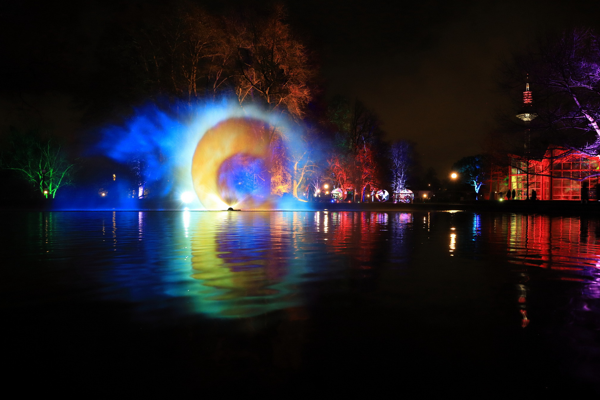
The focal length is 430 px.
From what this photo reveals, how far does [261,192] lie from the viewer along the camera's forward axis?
109ft

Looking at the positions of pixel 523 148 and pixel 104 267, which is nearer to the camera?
pixel 104 267

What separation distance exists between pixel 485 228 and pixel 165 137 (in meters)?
24.3

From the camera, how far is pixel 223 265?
6.09 metres

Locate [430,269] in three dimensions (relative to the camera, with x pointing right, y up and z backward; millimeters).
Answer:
(1789, -951, -5859)

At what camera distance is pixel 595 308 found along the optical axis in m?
3.74

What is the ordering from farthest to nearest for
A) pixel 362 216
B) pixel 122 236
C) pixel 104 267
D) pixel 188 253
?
pixel 362 216 → pixel 122 236 → pixel 188 253 → pixel 104 267

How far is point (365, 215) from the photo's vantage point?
79.2ft

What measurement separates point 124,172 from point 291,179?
43.7 ft

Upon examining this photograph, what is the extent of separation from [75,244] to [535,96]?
31.1m

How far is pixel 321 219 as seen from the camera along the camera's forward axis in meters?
19.5

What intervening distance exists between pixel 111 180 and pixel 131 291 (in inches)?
1363

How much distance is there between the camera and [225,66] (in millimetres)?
32089

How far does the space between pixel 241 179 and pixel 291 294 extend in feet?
93.5

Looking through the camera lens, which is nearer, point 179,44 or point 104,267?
point 104,267

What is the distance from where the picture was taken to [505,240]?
10.0 metres

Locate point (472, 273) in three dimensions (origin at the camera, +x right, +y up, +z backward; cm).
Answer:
(221, -95, -549)

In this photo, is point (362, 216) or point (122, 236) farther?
point (362, 216)

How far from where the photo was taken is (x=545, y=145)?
31378 mm

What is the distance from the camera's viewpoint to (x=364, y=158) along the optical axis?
48.2 meters

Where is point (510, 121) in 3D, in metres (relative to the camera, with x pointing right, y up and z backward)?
(15.36, 5.74, -31.44)

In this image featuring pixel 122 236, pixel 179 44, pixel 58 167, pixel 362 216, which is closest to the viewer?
pixel 122 236

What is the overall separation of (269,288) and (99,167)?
36.1 metres
